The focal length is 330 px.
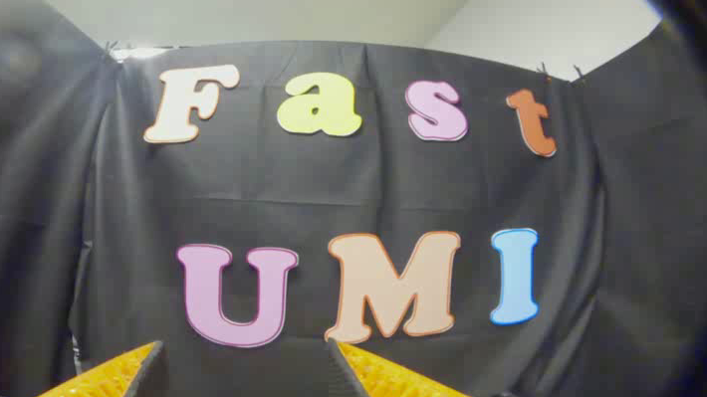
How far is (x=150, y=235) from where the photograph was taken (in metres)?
0.757

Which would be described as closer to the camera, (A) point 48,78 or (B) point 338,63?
(A) point 48,78

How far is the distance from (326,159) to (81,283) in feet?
2.646

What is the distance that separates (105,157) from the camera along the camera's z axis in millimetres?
773

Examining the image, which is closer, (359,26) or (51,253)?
(51,253)

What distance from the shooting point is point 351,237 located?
830mm

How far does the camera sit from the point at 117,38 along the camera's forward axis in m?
1.011

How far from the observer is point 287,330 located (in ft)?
2.466

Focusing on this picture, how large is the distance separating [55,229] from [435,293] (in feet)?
3.424

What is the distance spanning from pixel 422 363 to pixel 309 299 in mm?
385

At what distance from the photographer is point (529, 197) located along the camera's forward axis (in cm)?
92.1

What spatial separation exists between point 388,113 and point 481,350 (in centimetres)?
82.4

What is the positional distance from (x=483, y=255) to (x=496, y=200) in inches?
7.25

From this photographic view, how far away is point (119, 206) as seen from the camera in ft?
2.461

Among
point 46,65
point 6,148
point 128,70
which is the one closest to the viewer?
point 6,148

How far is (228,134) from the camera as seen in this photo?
2.838 ft

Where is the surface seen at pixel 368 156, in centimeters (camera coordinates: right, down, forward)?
(4.6, -13.0, 89.4)

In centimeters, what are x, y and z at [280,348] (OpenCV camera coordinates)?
(-16.5, 44.0, 73.7)

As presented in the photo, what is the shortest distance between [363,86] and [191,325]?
3.066 ft

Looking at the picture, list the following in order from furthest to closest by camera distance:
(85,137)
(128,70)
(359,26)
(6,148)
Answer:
(359,26), (128,70), (85,137), (6,148)

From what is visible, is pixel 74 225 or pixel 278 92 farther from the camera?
pixel 278 92

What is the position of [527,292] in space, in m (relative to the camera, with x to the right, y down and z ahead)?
(0.549, 0.295, 0.853)

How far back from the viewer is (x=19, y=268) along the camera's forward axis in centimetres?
44.0
